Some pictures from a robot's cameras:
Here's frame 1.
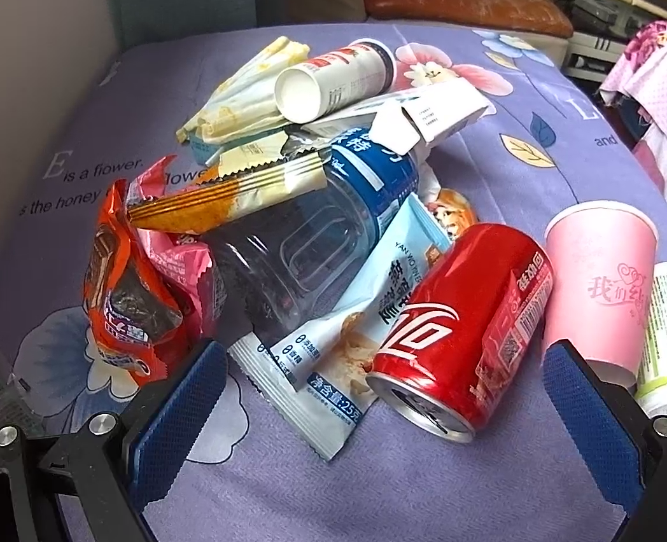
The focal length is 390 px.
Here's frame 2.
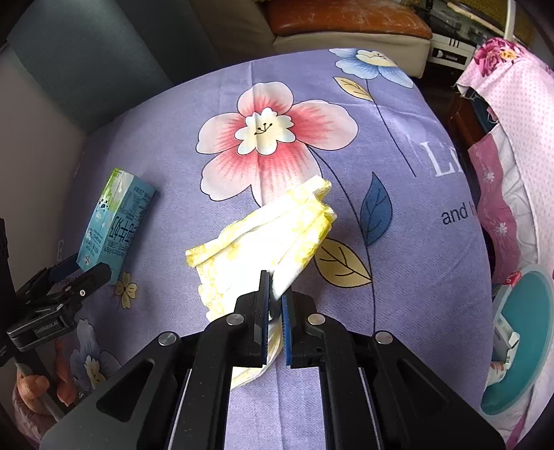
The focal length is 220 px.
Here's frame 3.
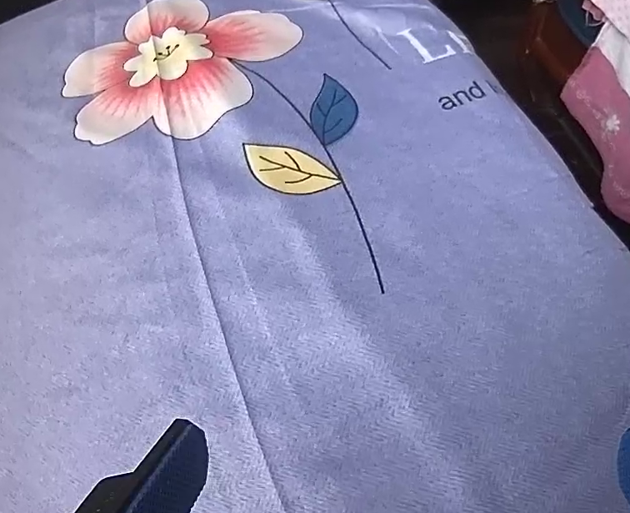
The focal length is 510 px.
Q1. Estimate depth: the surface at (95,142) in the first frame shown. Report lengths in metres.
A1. 0.320m

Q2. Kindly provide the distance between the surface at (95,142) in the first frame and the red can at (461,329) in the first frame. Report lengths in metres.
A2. 0.366m

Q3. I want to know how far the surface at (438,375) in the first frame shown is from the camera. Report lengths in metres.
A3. 0.138m

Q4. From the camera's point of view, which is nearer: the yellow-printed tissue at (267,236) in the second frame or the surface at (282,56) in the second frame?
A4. the yellow-printed tissue at (267,236) in the second frame

